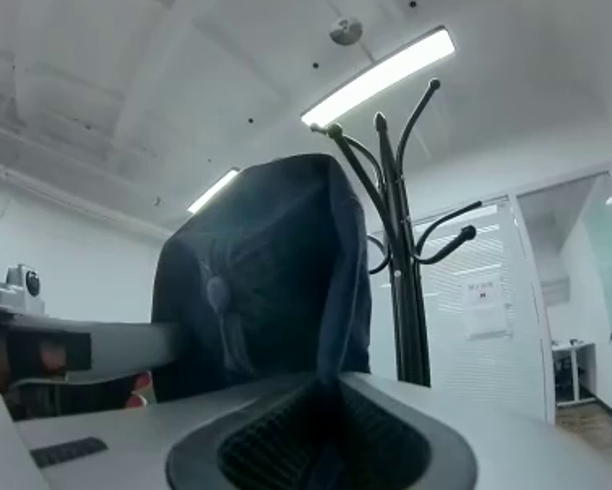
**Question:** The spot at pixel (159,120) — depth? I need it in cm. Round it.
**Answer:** 273cm

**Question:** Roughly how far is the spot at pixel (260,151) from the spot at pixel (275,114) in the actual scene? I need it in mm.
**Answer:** 645mm

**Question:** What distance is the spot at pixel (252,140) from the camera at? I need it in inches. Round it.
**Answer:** 122in

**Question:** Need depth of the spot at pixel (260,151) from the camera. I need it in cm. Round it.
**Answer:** 326cm

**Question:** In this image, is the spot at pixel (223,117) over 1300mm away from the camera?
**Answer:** yes

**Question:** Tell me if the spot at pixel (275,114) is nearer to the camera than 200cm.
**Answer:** no

